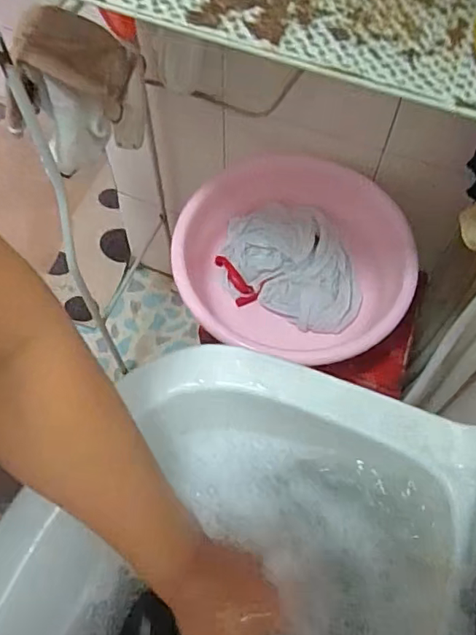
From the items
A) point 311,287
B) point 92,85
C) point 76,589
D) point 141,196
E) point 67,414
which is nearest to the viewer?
point 67,414

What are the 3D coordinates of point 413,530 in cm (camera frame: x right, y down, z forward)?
(12.8, 15.4, 38.4)

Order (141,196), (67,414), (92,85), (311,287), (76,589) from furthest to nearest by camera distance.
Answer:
(141,196)
(311,287)
(92,85)
(76,589)
(67,414)

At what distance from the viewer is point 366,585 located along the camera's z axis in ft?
1.228

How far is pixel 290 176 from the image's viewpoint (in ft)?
2.901

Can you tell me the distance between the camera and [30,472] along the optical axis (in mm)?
305

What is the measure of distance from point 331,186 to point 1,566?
2.328 feet

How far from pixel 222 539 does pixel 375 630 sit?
120mm

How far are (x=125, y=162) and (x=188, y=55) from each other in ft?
1.258

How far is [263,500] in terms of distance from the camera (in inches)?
16.17

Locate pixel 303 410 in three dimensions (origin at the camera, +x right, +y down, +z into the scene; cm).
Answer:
(5.1, 7.0, 40.6)

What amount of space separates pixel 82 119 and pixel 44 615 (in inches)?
21.10

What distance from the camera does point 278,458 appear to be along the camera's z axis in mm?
425

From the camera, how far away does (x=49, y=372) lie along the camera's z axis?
0.284m

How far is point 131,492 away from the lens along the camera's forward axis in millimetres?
326

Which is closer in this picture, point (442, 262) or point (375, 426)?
point (375, 426)

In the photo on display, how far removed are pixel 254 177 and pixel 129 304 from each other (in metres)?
0.649

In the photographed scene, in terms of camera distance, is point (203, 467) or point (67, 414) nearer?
point (67, 414)

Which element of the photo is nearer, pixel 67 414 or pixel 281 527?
pixel 67 414

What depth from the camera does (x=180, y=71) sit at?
79.8cm

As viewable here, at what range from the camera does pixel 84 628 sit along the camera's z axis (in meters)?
0.389

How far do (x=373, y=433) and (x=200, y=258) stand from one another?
0.556 metres

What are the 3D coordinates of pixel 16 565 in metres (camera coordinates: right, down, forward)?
(-0.150, 0.169, 0.376)
